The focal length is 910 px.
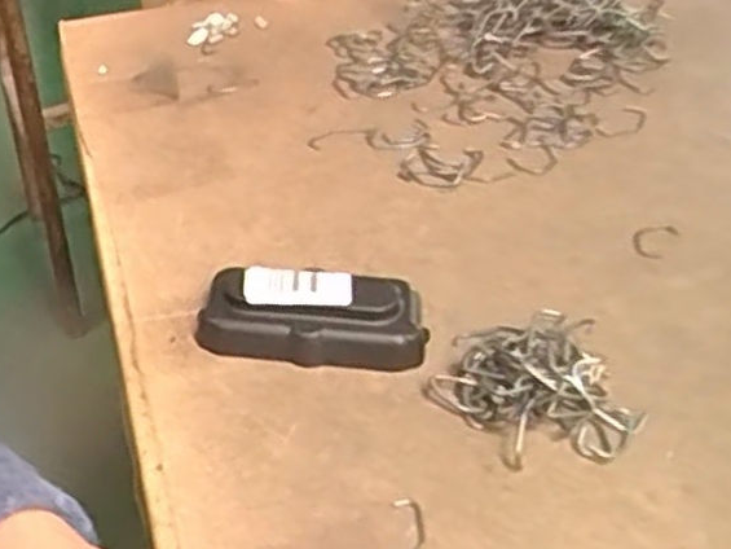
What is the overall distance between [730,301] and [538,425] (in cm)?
14.0

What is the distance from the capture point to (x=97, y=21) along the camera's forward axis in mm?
743

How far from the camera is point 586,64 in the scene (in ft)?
2.32

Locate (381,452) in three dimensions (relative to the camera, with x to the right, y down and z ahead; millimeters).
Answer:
(3, 78, 424)

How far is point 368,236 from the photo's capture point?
0.54 meters

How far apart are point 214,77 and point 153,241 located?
0.659 feet

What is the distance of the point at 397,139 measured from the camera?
2.022 ft

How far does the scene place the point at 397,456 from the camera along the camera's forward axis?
1.385 ft

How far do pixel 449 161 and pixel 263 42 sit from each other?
0.21 meters

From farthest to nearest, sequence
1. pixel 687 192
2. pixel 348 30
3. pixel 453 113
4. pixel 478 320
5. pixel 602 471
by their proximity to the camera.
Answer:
pixel 348 30 > pixel 453 113 > pixel 687 192 > pixel 478 320 > pixel 602 471

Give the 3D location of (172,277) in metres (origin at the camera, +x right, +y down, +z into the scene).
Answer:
(-0.109, 0.002, 0.502)

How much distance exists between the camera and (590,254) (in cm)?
54.4

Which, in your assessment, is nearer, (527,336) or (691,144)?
(527,336)

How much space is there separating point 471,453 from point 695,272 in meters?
0.18

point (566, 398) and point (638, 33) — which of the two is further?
point (638, 33)

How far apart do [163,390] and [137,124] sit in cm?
24.6

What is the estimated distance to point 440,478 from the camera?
16.32 inches

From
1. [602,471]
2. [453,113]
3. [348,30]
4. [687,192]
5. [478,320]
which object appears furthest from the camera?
[348,30]

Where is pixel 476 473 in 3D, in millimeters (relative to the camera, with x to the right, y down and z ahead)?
(42, 83, 420)

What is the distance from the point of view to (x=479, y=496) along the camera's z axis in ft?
1.35

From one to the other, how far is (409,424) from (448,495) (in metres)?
0.04

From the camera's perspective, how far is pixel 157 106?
0.64 metres

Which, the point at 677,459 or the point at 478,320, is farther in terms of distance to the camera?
the point at 478,320
